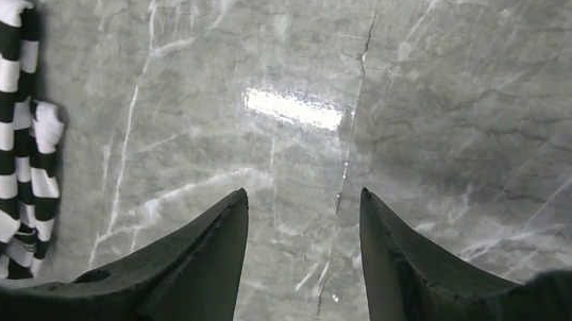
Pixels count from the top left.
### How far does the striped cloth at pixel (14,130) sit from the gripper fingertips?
203 millimetres

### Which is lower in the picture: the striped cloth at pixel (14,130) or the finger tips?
the finger tips

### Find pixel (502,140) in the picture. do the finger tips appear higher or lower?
lower

